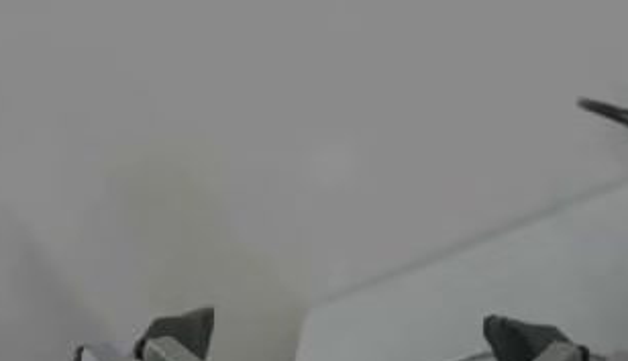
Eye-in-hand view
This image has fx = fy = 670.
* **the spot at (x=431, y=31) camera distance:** 663 millimetres
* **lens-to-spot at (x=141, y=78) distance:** 677 millimetres
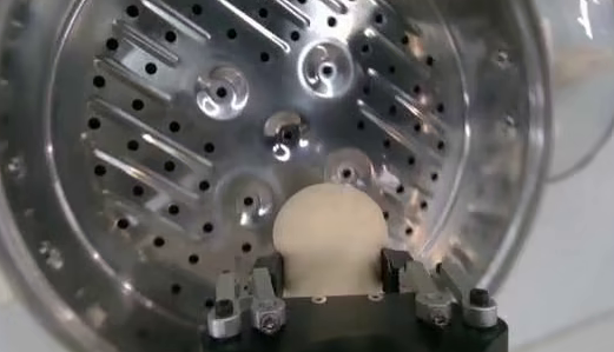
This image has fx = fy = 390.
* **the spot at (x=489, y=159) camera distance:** 269 millimetres
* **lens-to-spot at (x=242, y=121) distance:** 249 millimetres
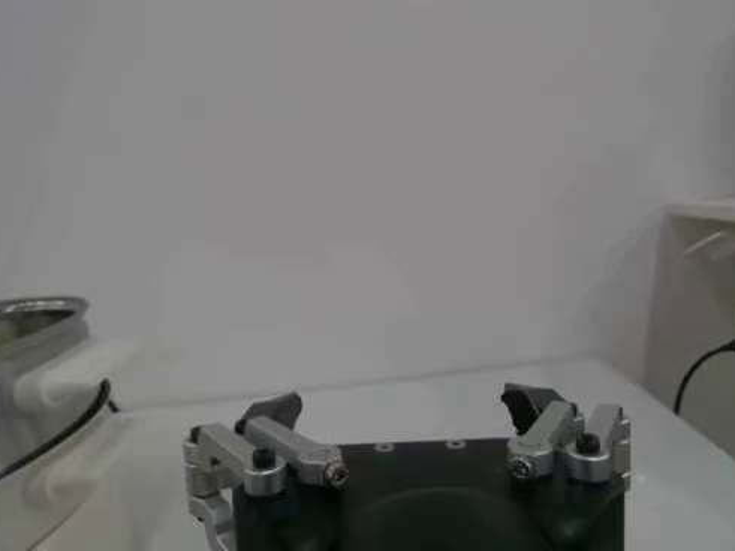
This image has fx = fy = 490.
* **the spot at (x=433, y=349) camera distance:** 723 millimetres
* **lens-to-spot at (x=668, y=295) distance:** 714 millimetres
